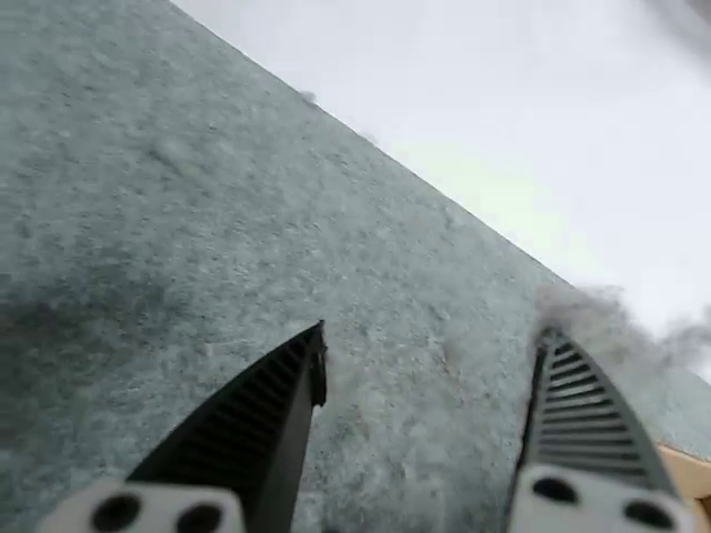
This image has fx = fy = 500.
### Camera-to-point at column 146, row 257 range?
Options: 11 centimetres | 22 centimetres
22 centimetres

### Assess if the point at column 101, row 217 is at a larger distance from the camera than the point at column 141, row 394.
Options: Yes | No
Yes

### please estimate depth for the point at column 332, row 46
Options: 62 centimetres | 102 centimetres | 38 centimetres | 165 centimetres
38 centimetres

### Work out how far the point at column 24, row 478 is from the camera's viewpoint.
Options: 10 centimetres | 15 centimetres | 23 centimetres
15 centimetres

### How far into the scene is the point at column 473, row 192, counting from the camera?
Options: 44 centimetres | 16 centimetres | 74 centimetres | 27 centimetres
44 centimetres

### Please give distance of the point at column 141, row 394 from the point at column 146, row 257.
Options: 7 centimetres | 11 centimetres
7 centimetres

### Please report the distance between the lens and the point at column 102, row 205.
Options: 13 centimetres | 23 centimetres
23 centimetres

